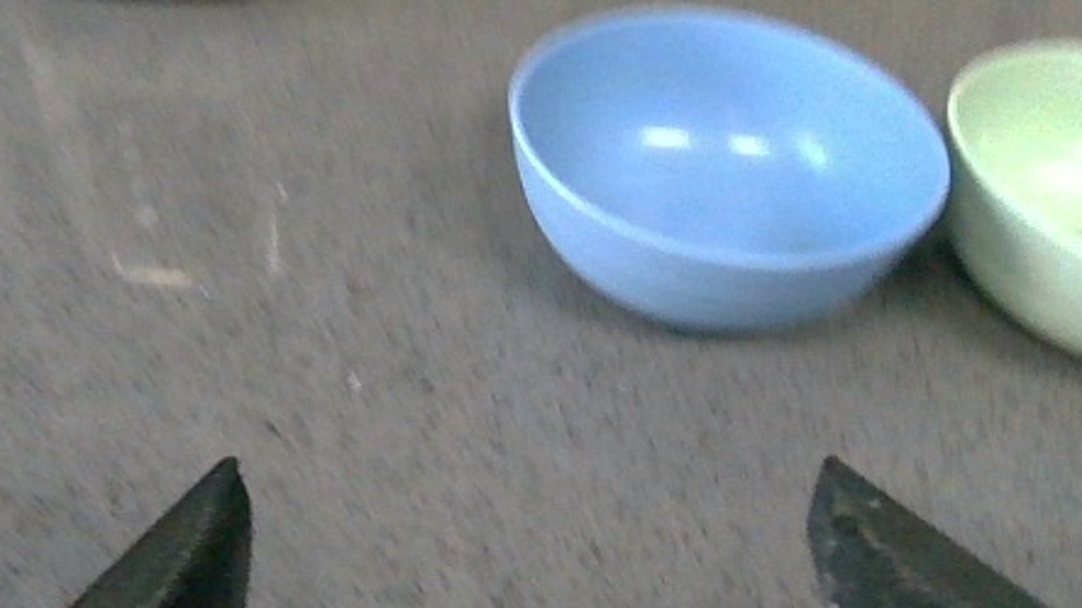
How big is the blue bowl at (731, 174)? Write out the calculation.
True size ~ 12.9 cm
Edge pixels: (519, 169), (948, 169)
Size in the image = 948 - 519 = 429 px
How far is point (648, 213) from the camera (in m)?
0.35
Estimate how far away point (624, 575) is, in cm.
24.9
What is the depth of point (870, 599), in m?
0.09
